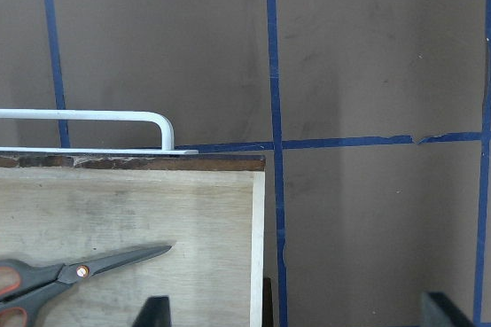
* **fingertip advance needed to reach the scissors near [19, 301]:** 18.5 centimetres
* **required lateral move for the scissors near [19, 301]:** left
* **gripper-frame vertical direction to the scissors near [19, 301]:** down
